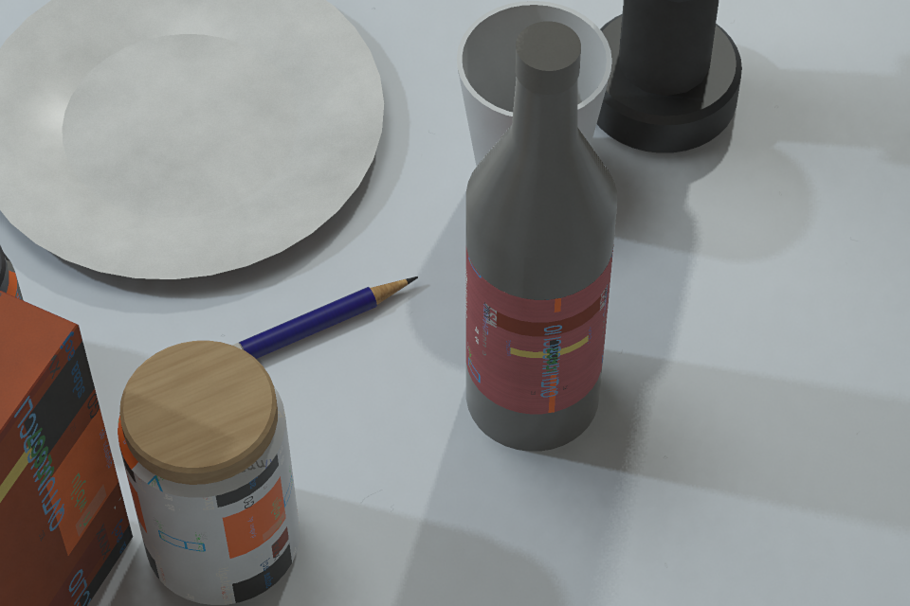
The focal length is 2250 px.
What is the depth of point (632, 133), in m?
1.363
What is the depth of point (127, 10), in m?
1.430
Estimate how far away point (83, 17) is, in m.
1.425
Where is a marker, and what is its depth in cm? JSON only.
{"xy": [319, 318], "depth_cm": 129.4}
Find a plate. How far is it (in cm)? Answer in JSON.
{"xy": [182, 130], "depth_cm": 138.3}
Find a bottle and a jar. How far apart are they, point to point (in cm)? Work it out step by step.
Bottle: at (538, 258), depth ≈ 110.4 cm
Jar: at (209, 472), depth ≈ 109.0 cm
Difference in the image plane ≈ 19.1 cm
Depth difference = 110.4 - 109.0 = 1.4 cm
Total distance = √(difference in the image plane² + depth difference²) = √(19.1² + 1.4²) = 19.2 cm
